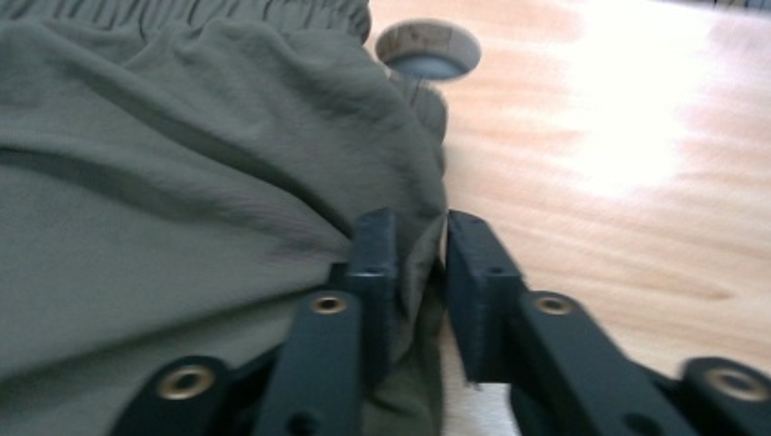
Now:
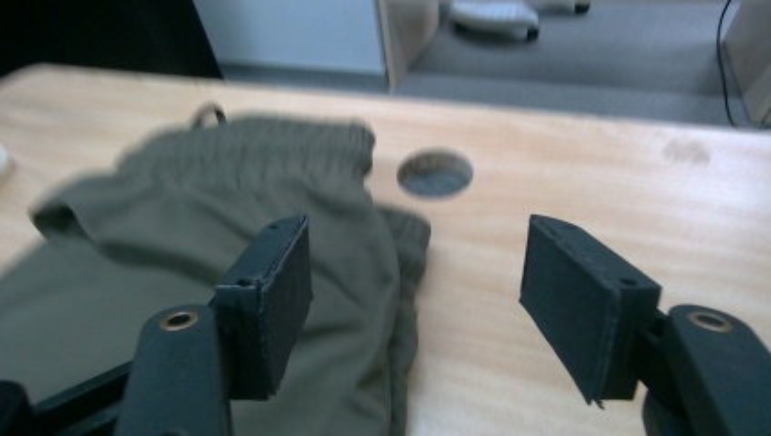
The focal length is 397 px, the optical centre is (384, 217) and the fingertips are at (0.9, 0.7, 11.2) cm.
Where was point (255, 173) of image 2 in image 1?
[176, 16]
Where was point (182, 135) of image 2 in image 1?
out of view
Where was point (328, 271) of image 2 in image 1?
[302, 192]
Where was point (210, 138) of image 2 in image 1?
out of view
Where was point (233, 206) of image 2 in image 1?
[139, 70]
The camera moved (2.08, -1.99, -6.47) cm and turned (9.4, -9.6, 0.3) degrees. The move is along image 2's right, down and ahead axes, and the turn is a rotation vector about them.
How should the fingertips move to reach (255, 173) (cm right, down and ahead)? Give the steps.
In image 1: (176, 16)
Lens distortion: small
With the camera's turn undone = (176, 16) rotated by (-9.4, 9.6, -0.3) degrees = (264, 103)
Parallax in y = 103 - 173 = -70 px
Pixels from centre = 103 - 217 = -114 px
Depth = (focal length * move down - pixels from centre * move ahead) / parallax = (397 * (-1.99) - (-114) * (-6.47)) / (-70) = (-790.03 - 737.58) / (-70) = -1527.61 / (-70) = 21.8 cm
Right of the camera = (x - centre x) * depth / focal length = (255 - 384) * 21.8 / 397 = -7.1 cm
Down from the camera = (y - centre y) * depth / focal length = (173 - 217) * 21.8 / 397 = -2.4 cm
From the fingertips = (right, down, depth) - fingertips = (-7.1, -2.4, 21.8) - (0.9, 0.7, 11.2) = (-8.0, -3.1, 10.6) cm
If I closed now, would that point be between the fingertips? no
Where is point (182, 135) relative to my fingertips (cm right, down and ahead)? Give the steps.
In image 1: out of view, so can't triangulate
Estimated depth ≈ 24.0 cm
Right of the camera = (x - centre x) * depth / focal length = (182 - 384) * 24.0 / 397 = -12.2 cm
Down from the camera = (y - centre y) * depth / focal length = (135 - 217) * 24.0 / 397 = -5.0 cm
From the fingertips = (right, down, depth) - fingertips = (-12.2, -5.0, 24.0) - (0.9, 0.7, 11.2) = (-13.1, -5.7, 12.8) cm
If I closed now, would that point be between the fingertips? no
